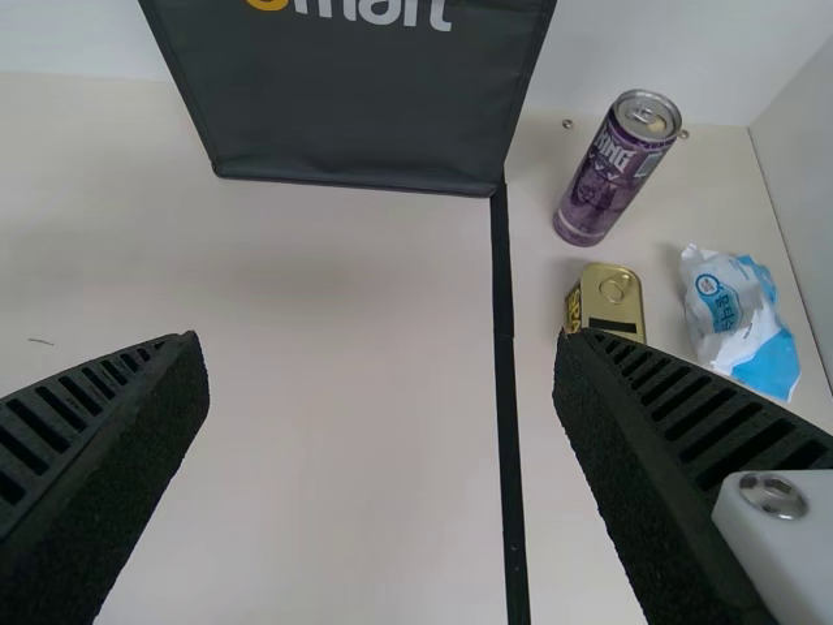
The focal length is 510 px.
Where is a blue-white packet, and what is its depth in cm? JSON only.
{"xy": [742, 339], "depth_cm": 42.2}
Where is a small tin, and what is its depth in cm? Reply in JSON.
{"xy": [605, 298], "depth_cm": 44.8}
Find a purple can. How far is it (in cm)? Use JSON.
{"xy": [641, 129], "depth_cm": 39.2}
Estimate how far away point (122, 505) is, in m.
0.079
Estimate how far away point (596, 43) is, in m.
0.533
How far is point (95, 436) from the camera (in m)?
0.077
